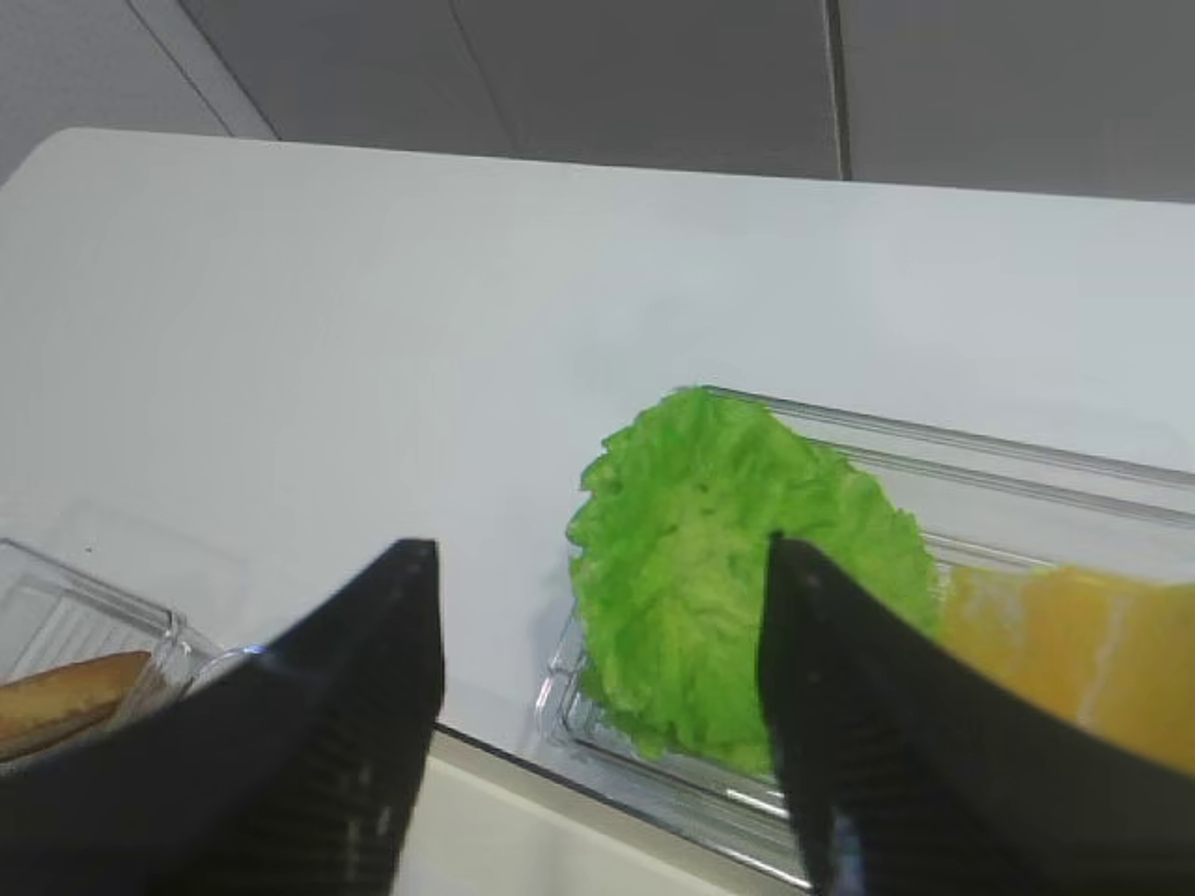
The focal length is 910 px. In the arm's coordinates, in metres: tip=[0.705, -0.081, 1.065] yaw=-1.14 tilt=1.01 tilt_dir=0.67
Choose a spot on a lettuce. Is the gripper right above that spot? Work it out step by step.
Lettuce: pixel (691, 486)
Spot straight below the gripper: (845, 886)
Offset right in the picture ~ -0.023 m
Offset up in the picture ~ 0.113 m
Picture right, in the arm's axes = (cos(yaw), sin(yaw)) = (cos(-1.14), sin(-1.14)) = (0.418, -0.909)
Picture up, in the arm's axes = (-sin(yaw), cos(yaw)) = (0.909, 0.418)
Move = offset right * picture right + offset up * picture up = -0.023 * (0.418, -0.909) + 0.113 * (0.909, 0.418) = (0.093, 0.068) m
Target = tip + move = (0.705, -0.081) + (0.093, 0.068) = (0.798, -0.013) m
Distance to move = sqrt(0.093**2 + 0.068**2) = 0.115 m
Lined up (within 0.02 m)? 0.115 >= 0.02, so no
